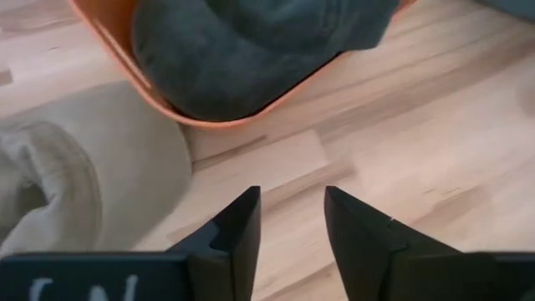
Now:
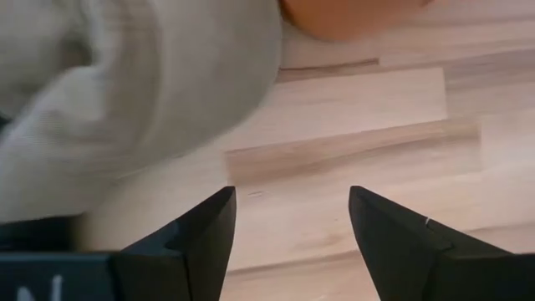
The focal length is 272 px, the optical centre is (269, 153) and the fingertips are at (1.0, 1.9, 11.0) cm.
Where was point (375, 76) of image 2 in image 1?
[267, 147]
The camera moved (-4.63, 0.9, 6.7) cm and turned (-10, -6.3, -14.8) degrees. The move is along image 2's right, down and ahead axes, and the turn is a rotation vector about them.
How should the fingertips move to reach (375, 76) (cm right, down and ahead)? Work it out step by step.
In image 1: (267, 147)
Lens distortion: small
Corrected for the turn = (267, 147) rotated by (10, 6.3, 14.8) degrees = (305, 103)
Disparity in x = 305 - 375 = -70 px
Pixels from centre = 305 - 269 = 36 px
Depth = (focal length * move right - pixels from centre * move ahead) / disparity = (272 * (-4.63) - 36 * 6.7) / (-70) = (-1259.36 - 241.2) / (-70) = -1500.56 / (-70) = 21.4 cm
Right of the camera = (x - centre x) * depth / focal length = (375 - 269) * 21.4 / 272 = 8.3 cm
Down from the camera = (y - centre y) * depth / focal length = (76 - 153) * 21.4 / 272 = -6.1 cm
From the fingertips = (right, down, depth) - fingertips = (8.3, -6.1, 21.4) - (1.0, 1.9, 11.0) = (7.3, -8.0, 10.4) cm
Between the fingers? no
